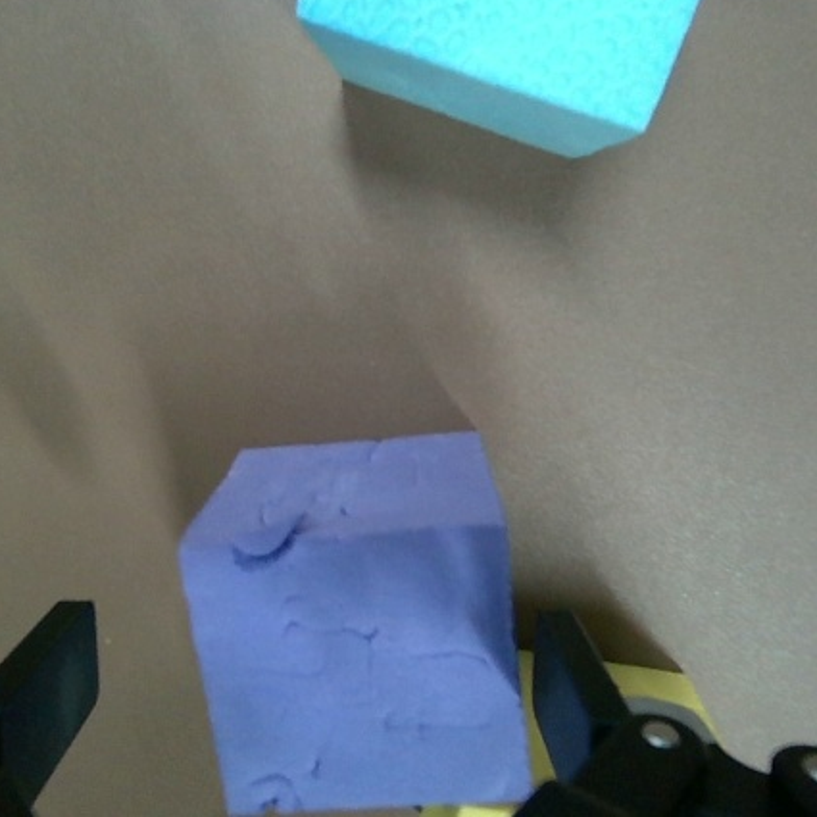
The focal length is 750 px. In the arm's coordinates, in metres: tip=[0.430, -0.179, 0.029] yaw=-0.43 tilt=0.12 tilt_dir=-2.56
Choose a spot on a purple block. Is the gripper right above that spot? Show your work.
Purple block: pixel (360, 635)
Spot straight below the gripper: (316, 645)
Offset right in the image ≈ 0.012 m
Offset up in the image ≈ 0.017 m
Image right, in the arm's axes = (cos(yaw), sin(yaw)) = (cos(-0.43), sin(-0.43)) = (0.909, -0.417)
Image up, in the arm's axes = (-sin(yaw), cos(yaw)) = (0.417, 0.909)
Move = offset right × image right + offset up × image up = 0.012 × (0.909, -0.417) + 0.017 × (0.417, 0.909) = (0.018, 0.010) m
Target = tip + move = (0.430, -0.179) + (0.018, 0.010) = (0.448, -0.169) m
Length of the move = √(0.018² + 0.010²) = 0.021 m
Lined up (within 0.02 m)? 0.021 ≥ 0.02, so no
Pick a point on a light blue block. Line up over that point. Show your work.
Light blue block: pixel (523, 0)
Spot straight below the gripper: (316, 645)
Offset right in the image ≈ 0.039 m
Offset up in the image ≈ 0.124 m
Image right, in the arm's axes = (cos(yaw), sin(yaw)) = (cos(-0.43), sin(-0.43)) = (0.909, -0.417)
Image up, in the arm's axes = (-sin(yaw), cos(yaw)) = (0.417, 0.909)
Move = offset right × image right + offset up × image up = 0.039 × (0.909, -0.417) + 0.124 × (0.417, 0.909) = (0.087, 0.096) m
Target = tip + move = (0.430, -0.179) + (0.087, 0.096) = (0.517, -0.083) m
Length of the move = √(0.087² + 0.096²) = 0.130 m
Lined up already (within 0.02 m)? 0.130 ≥ 0.02, so no
